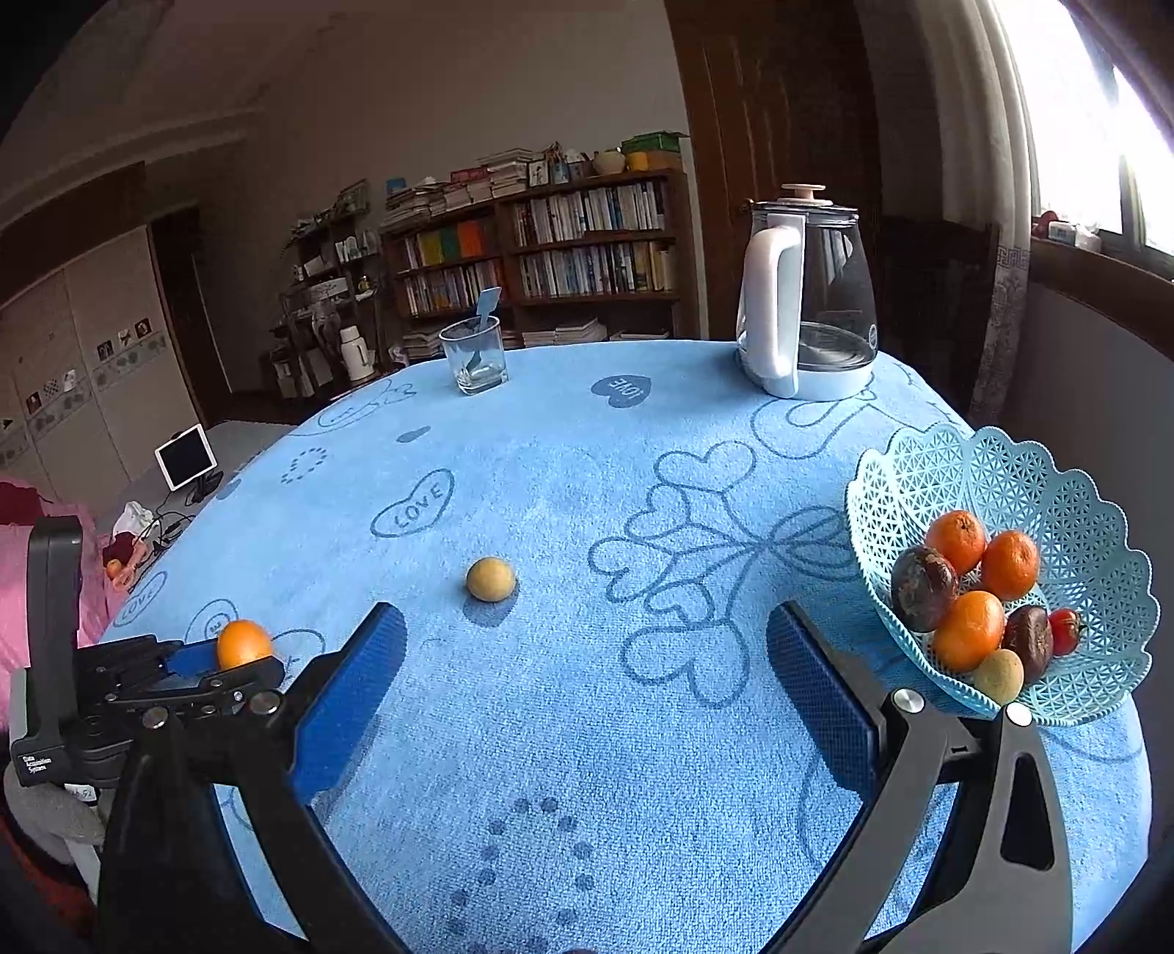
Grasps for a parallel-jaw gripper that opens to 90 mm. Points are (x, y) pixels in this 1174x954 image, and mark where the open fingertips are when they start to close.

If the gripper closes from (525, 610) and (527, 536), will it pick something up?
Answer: No

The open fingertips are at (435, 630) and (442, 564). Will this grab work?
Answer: No

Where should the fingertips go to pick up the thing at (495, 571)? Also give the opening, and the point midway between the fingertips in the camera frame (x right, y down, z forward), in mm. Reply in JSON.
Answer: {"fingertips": [[489, 628], [493, 552]], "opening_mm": 59, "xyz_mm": [-51, 60, 244]}

